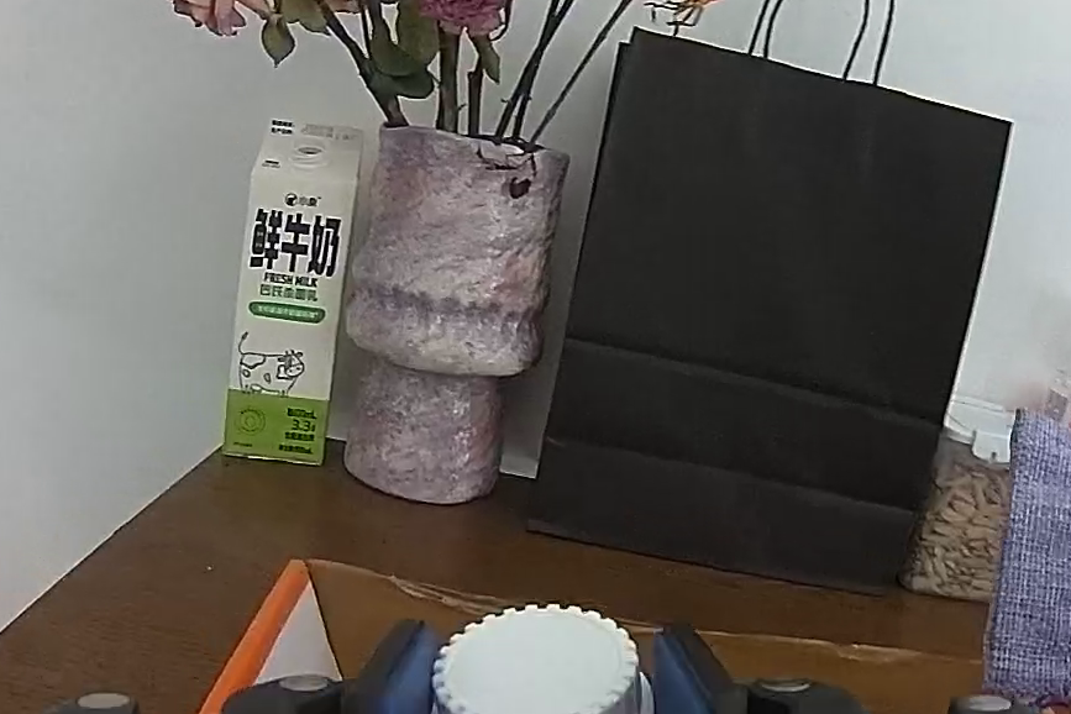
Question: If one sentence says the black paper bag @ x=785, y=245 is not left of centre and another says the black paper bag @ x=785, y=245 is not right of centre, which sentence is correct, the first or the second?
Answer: the first

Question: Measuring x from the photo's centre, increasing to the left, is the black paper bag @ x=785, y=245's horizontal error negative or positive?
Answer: negative

